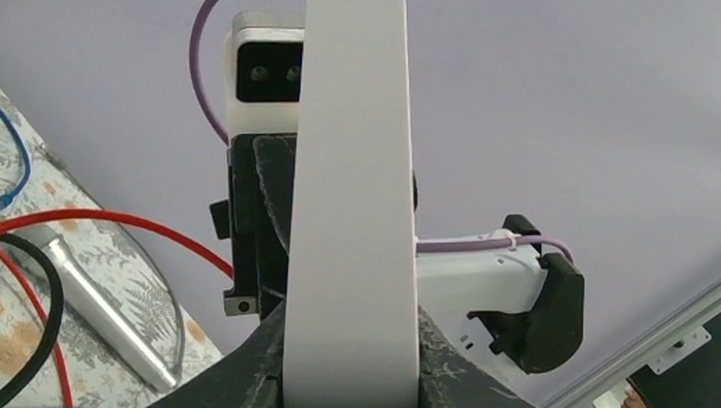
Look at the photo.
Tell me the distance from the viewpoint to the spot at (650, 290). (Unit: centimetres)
91.9 cm
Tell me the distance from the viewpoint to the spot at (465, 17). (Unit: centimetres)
87.1 cm
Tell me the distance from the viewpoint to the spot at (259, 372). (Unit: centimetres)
9.4 cm
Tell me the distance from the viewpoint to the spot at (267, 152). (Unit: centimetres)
29.5 cm
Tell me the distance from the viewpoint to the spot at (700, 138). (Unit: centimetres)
89.2 cm
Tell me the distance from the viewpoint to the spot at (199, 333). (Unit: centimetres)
87.0 cm
